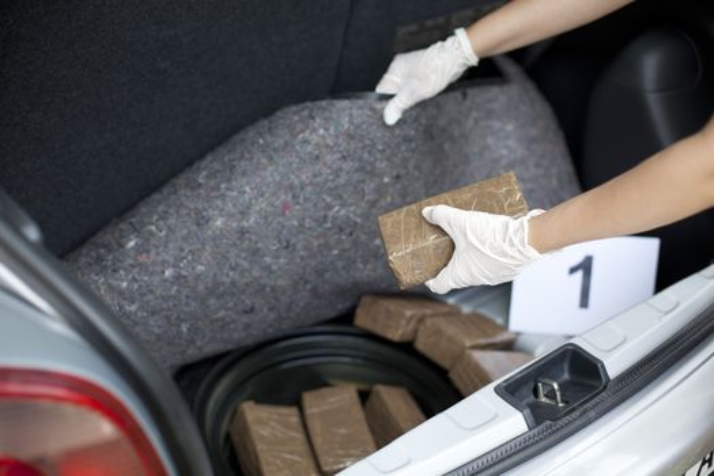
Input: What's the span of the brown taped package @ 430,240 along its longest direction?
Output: About 0.7 ft.
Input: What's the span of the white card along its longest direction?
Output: About 0.8 ft.
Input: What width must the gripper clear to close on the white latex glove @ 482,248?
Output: About 0.3 ft.
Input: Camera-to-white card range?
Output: About 6.6 ft.
